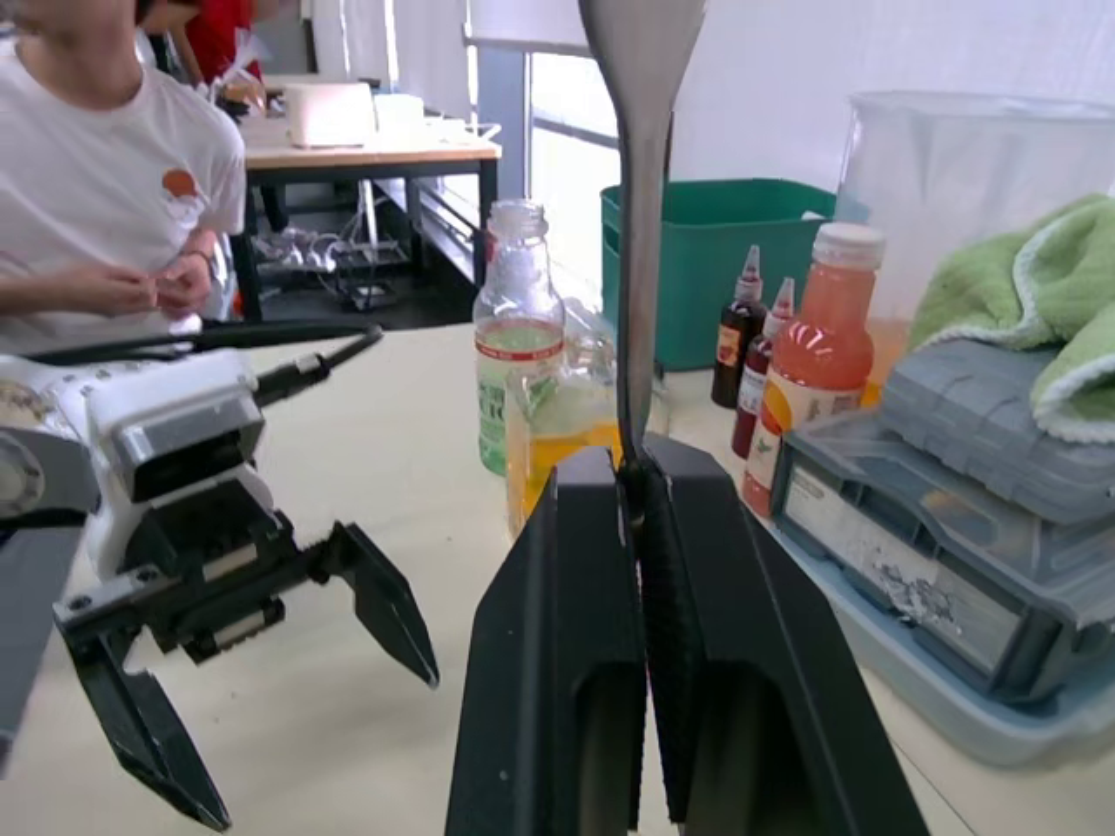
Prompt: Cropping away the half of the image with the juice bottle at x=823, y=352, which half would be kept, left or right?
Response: Left.

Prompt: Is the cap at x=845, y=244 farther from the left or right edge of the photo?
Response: Left.

